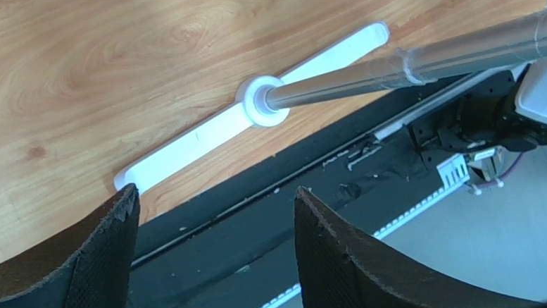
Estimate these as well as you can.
Input: Let me know the depth of the pole @ (449, 53).
Output: 26.0 centimeters
Input: What's the distance from my viewpoint to the point at (222, 4)?
Output: 50.3 centimeters
Input: What is the true 3D distance from the pole @ (449, 53) to the point at (253, 201)?
Output: 32.4 centimeters
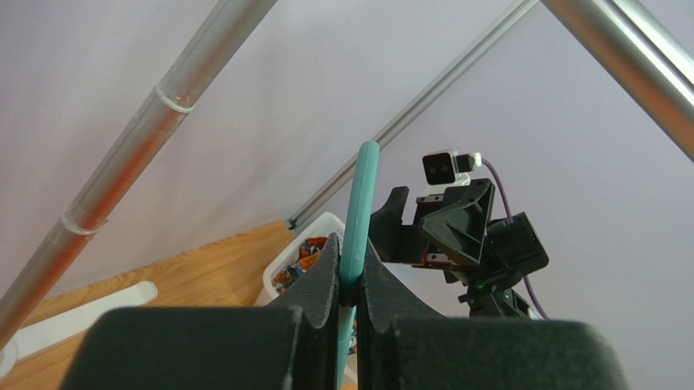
Input: Let me know the depth of the point at (478, 288).
Output: 43.2 centimeters
Input: What's the distance from my viewpoint to the point at (232, 345)?
Output: 3.2 centimeters
Input: What is the true 3D distance from the point at (457, 312) to the point at (478, 288)?
Output: 40.9 centimeters
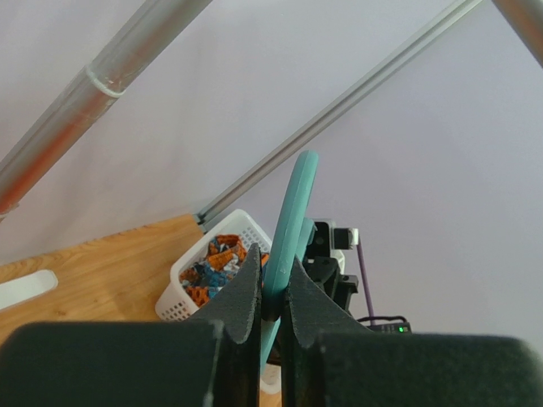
Input: Let me know the depth of the point at (468, 109).
Output: 70.3 centimeters
Input: What's the distance from my viewpoint to the point at (312, 245)?
Output: 39.5 centimeters
Input: What is the true 3D distance from the point at (486, 204) to the point at (473, 81)?
Output: 23.8 centimeters
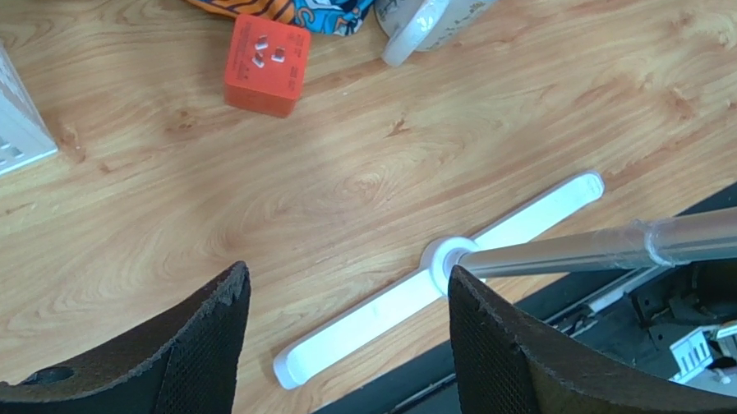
Input: Let me know the depth of the point at (247, 228).
Output: 45.8 centimeters
Input: What's the distance from my viewpoint to the point at (233, 47)?
Output: 40.9 centimeters
Input: What is the true 3D distance from the point at (464, 57) to the point at (623, 358)?
Output: 35.5 centimeters
